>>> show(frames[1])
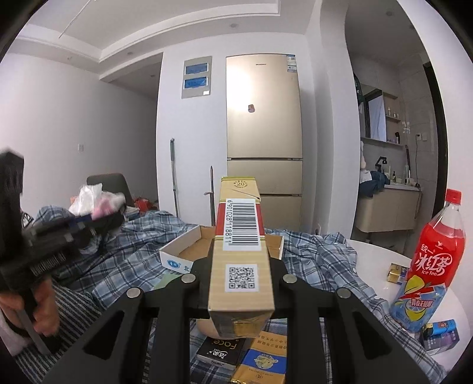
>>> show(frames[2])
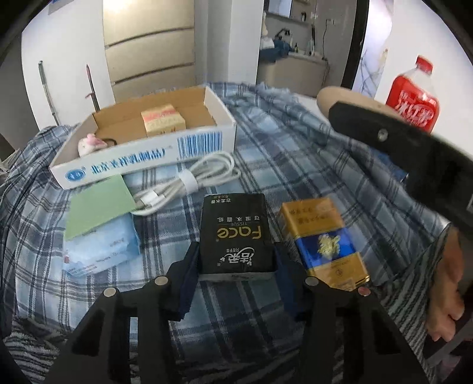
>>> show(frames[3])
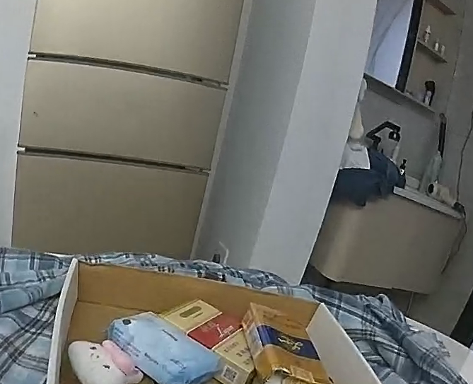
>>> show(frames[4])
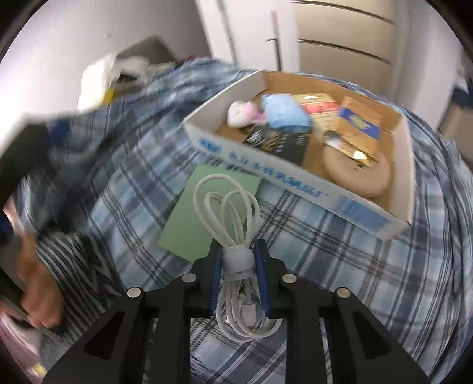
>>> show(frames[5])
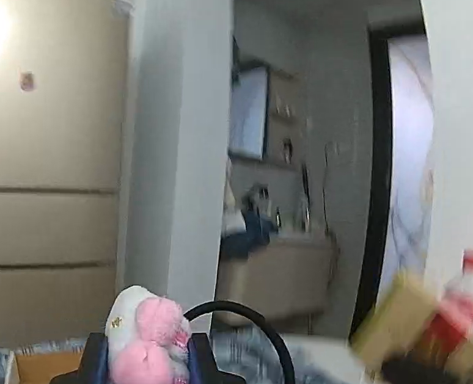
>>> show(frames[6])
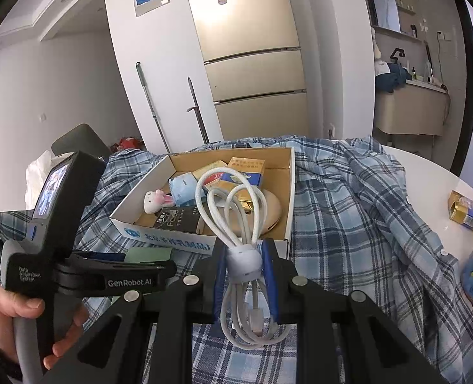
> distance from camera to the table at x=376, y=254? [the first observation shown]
It's 0.373 m away.
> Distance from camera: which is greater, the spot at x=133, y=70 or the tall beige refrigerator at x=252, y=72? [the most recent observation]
The spot at x=133, y=70 is further.
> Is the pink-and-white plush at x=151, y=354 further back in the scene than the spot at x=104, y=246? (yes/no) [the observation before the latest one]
no
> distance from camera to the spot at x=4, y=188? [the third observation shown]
1.469 m, roughly.
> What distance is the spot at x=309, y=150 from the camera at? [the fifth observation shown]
Roughly 2.530 m.
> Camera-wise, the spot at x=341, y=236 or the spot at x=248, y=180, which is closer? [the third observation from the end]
Pretty sure it's the spot at x=341, y=236.
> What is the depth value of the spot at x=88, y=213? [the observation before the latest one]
It's 1.175 m away.
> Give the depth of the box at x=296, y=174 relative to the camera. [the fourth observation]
It's about 0.137 m away.
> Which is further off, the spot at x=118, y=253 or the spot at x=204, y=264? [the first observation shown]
That's the spot at x=118, y=253.
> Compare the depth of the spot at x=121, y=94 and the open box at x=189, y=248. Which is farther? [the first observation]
the spot at x=121, y=94
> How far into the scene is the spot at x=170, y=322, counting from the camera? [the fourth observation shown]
The depth is 0.050 m.
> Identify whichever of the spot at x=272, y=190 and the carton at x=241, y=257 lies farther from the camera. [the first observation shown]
The more distant is the spot at x=272, y=190.
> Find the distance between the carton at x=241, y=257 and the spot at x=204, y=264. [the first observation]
That's roughly 0.026 m.
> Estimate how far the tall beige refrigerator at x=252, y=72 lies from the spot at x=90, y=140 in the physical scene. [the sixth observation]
Around 0.976 m, point to point.
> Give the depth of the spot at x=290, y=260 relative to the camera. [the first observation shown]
That's 0.390 m.
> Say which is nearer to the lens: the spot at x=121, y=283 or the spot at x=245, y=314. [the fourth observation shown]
The spot at x=245, y=314 is closest.
